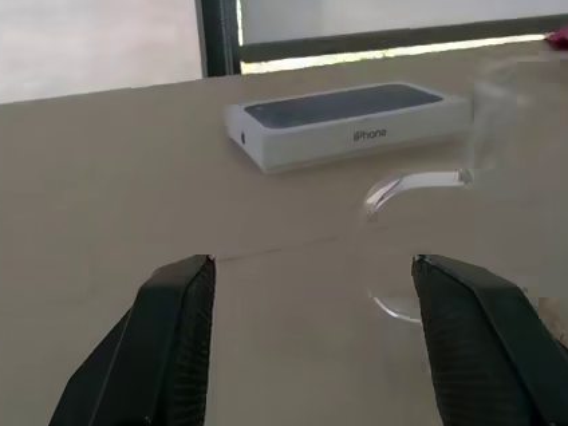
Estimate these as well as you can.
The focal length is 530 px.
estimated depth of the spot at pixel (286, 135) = 400 mm
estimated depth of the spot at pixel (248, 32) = 810 mm
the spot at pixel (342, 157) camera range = 425 mm
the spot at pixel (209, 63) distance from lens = 815 mm
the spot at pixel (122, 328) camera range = 72 mm
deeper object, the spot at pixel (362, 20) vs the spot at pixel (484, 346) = the spot at pixel (362, 20)
